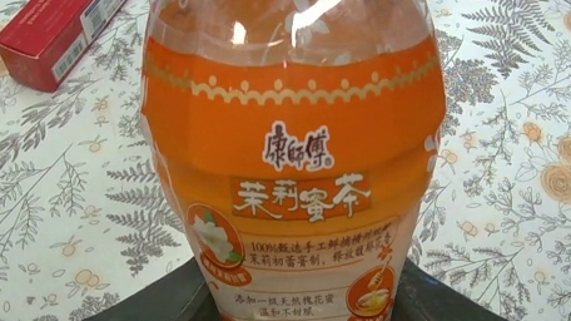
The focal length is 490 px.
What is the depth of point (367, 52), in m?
0.07
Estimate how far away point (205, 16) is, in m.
0.07
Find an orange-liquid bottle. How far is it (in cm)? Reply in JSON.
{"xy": [293, 100], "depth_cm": 6.5}
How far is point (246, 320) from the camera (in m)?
0.09
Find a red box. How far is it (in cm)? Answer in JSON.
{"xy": [46, 38], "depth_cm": 38.7}
